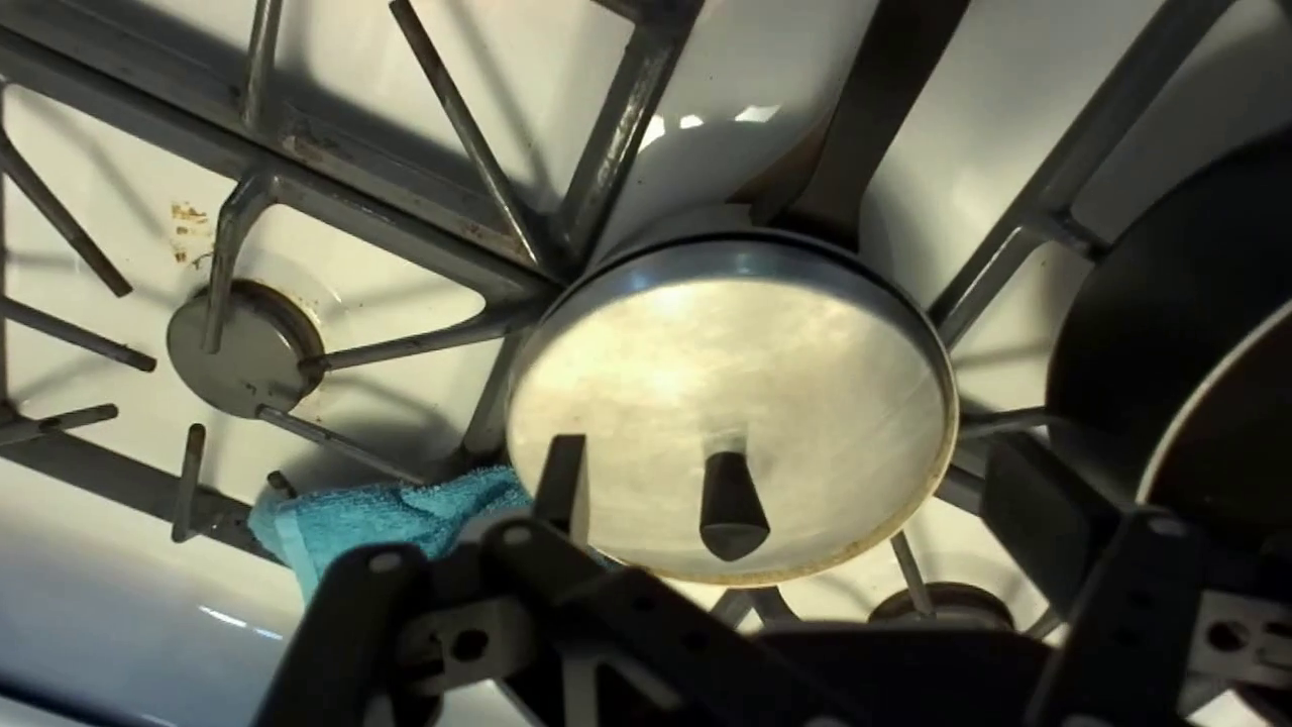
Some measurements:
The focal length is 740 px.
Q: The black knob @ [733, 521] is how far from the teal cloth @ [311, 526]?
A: Straight line: 21.5 cm.
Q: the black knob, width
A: About 1.9 cm across.
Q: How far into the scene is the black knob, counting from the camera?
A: The depth is 22.3 cm.
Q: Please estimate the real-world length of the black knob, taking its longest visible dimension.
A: Roughly 3.3 cm.
